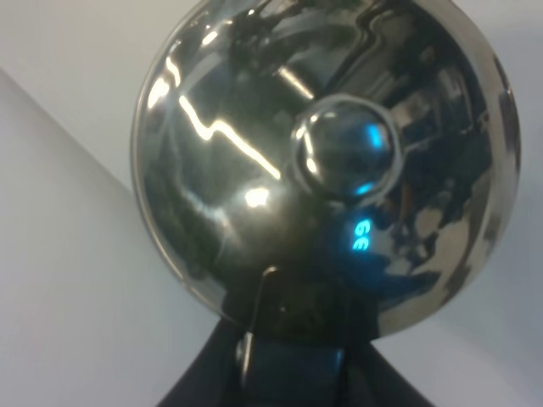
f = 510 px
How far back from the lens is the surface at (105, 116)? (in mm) It's roughly 383 mm from the lens.
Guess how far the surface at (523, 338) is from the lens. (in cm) Close to 24.8 cm.
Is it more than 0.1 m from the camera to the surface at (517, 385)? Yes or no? yes
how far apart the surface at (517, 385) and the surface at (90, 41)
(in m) approx 0.333 m
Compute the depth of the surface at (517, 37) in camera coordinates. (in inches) It's about 7.3 in away.
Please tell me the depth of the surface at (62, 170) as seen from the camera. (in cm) Maybe 39.6 cm.
